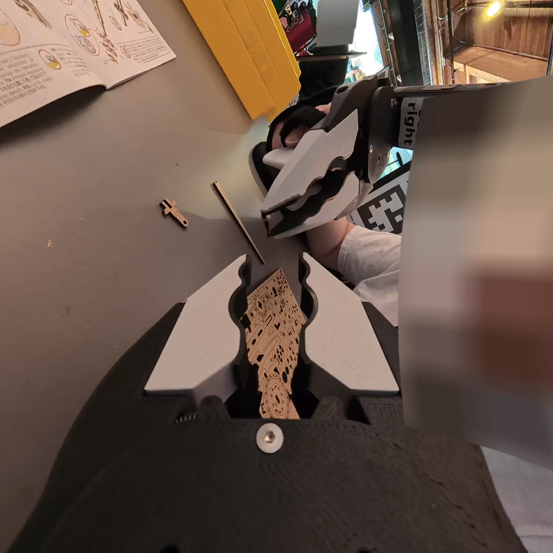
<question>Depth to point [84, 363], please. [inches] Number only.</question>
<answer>4.1</answer>
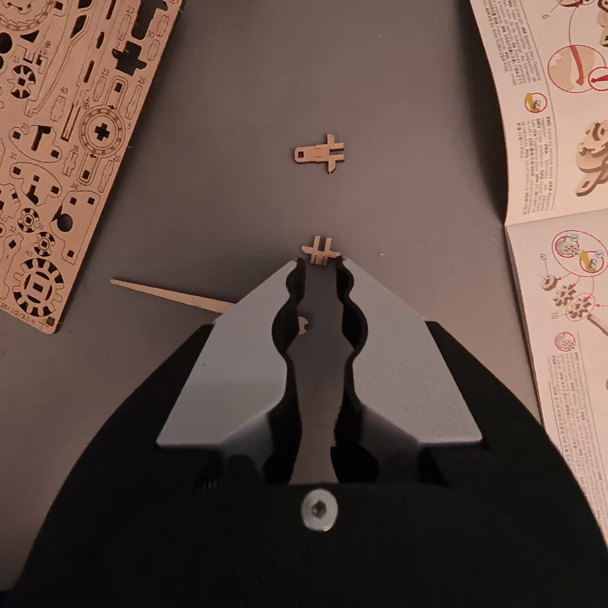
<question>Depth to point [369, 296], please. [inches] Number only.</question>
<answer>4.1</answer>
